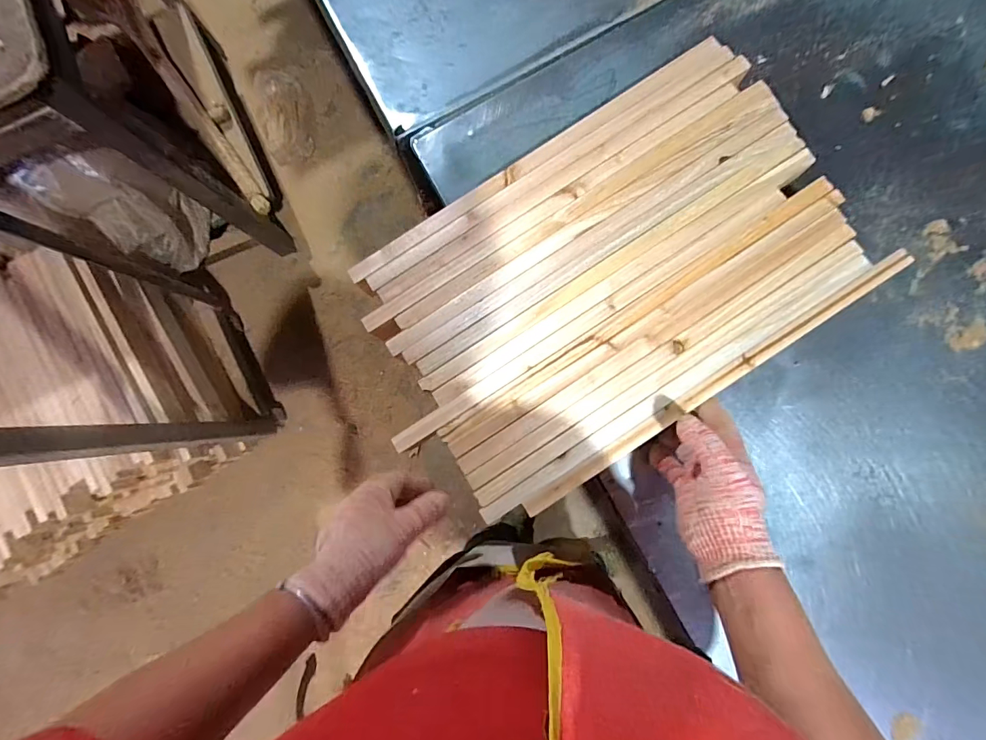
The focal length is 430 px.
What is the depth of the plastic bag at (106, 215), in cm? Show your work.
Edges: (5, 175), (211, 238)
True span ~ 48.3 cm
Apparent span = sqrt((211 - 5)**2 + (238 - 175)**2) = 215 px
Depth = focal length * true span / apparent span = 430 * 48.3 / 215 = 96.6 cm
